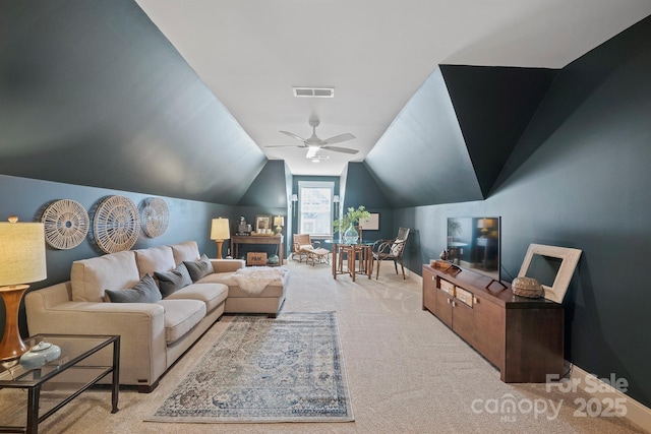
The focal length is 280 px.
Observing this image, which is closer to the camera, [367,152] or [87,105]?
[87,105]

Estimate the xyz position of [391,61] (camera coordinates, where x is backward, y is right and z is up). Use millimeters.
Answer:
(-2623, 617, 1463)

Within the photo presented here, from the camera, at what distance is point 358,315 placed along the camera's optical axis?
3.79 metres

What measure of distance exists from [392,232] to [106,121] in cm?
702

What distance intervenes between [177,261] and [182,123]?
1823mm

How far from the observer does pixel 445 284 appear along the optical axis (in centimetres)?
353

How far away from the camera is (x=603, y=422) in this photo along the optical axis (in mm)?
1892

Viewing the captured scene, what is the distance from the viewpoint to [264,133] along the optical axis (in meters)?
4.83

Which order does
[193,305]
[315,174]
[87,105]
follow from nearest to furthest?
1. [87,105]
2. [193,305]
3. [315,174]

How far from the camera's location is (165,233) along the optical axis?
4148 millimetres

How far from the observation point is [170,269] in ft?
11.3

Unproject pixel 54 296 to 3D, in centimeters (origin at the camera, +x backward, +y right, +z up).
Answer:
(-220, -213, -62)

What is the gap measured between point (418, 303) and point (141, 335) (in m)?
3.67

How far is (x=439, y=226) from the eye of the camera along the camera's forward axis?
16.9 ft

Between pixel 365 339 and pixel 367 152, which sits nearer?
pixel 365 339

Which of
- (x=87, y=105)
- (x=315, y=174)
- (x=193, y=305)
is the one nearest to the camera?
(x=87, y=105)

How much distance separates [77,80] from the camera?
1.98 metres

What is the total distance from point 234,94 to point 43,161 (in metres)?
1.90

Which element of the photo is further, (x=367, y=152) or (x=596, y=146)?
(x=367, y=152)

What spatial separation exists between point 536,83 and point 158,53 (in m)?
3.51

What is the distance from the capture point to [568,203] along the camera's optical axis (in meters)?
2.42

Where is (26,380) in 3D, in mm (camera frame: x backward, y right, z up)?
(-1446, -1548, -849)

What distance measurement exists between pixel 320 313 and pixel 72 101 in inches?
132
